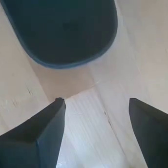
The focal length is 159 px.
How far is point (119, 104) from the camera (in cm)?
16.3
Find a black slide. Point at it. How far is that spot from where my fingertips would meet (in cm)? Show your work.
Where the fingertips would meet: at (102, 107), depth ~ 10.9 cm
Black slide: at (61, 28), depth ~ 13.6 cm
Forward = object depth - fingertip depth = 13.6 - 10.9 = 2.7 cm
Right of the fingertips ~ -3.2 cm
Down from the fingertips ~ -6.3 cm
Distance = sqrt(forward**2 + right**2 + down**2) = sqrt(2.7**2 + (-3.2)**2 + (-6.3)**2) = 7.6 cm
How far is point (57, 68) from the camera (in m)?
0.15
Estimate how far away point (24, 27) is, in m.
0.13
